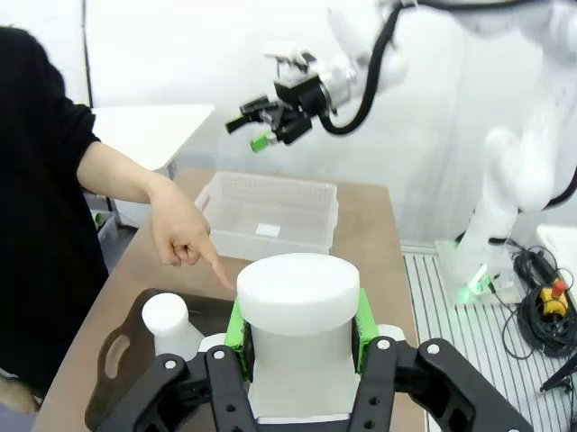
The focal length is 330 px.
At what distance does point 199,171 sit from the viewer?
906 mm

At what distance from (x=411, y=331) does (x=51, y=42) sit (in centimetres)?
228.1

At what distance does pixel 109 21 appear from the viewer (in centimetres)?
130.5

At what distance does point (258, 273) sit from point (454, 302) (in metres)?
0.78

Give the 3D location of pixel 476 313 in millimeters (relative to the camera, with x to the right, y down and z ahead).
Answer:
(481, 240, 718)

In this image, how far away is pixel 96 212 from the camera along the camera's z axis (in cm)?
183.1

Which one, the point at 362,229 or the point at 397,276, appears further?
the point at 362,229

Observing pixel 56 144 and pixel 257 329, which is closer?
pixel 257 329

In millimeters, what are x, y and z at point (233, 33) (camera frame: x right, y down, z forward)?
(-250, -844, 1299)

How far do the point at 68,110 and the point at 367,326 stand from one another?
0.61 meters

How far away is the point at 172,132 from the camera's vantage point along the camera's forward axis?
112.7cm

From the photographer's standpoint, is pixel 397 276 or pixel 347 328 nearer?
pixel 347 328

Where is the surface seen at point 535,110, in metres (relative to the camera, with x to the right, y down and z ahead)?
(0.497, -0.222, 0.498)

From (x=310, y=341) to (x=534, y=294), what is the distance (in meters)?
0.91

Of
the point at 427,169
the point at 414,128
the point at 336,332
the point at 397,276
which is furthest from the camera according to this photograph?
the point at 427,169

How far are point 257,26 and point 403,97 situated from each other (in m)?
0.72

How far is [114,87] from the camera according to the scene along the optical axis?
1533 mm

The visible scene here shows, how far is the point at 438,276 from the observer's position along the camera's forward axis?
0.81m

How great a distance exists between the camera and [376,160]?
1.53 meters

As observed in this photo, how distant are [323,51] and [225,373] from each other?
4.725 feet

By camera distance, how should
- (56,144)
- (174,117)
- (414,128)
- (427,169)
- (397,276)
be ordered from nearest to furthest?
(56,144) < (397,276) < (174,117) < (414,128) < (427,169)

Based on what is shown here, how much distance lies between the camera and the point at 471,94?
4.029 feet

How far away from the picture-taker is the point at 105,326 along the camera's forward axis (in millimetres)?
494
